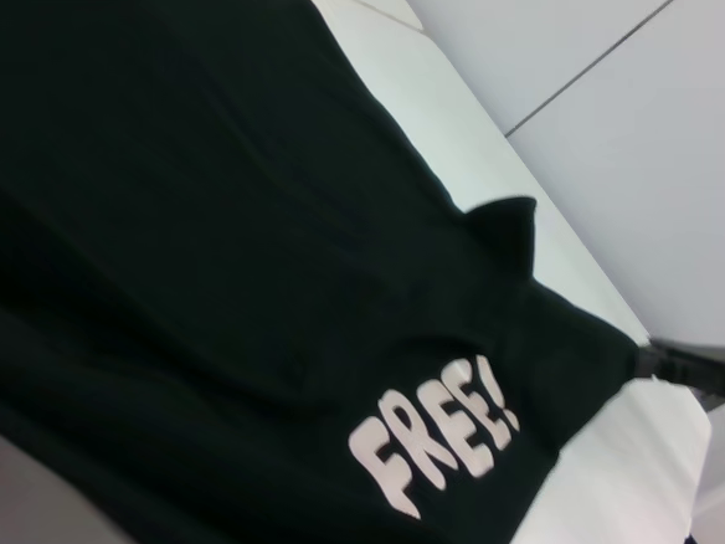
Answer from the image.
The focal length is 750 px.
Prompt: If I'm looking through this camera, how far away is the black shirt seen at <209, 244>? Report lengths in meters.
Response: Around 0.34 m.

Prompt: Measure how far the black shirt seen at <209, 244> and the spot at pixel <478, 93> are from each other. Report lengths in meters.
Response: Around 0.72 m.

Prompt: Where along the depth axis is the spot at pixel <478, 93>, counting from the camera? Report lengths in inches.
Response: Around 39 in.

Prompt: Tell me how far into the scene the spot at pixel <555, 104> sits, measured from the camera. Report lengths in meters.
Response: Around 0.95 m.

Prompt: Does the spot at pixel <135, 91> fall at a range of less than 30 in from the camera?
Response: Yes.

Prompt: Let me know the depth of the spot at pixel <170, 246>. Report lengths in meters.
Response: Around 0.32 m.

